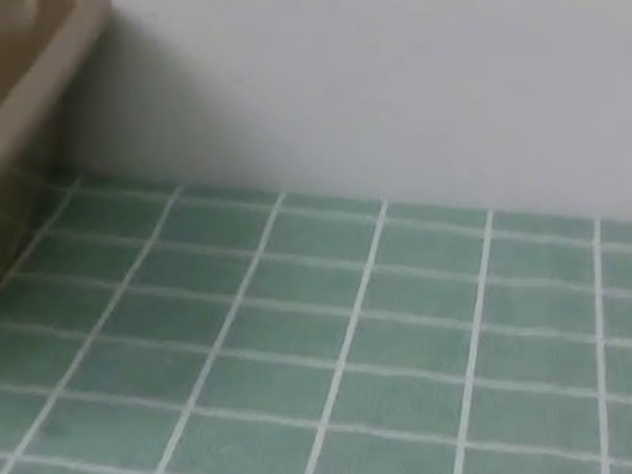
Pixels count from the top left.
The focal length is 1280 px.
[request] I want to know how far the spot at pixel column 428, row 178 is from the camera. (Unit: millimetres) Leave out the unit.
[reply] 604
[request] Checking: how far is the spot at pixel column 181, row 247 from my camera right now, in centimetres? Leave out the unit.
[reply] 56.1
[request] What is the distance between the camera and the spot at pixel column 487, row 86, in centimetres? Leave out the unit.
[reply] 58.0
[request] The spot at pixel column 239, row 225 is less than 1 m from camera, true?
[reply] Yes.
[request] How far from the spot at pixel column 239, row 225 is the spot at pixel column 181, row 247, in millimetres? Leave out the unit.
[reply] 34
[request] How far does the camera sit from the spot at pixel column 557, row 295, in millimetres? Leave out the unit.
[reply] 536
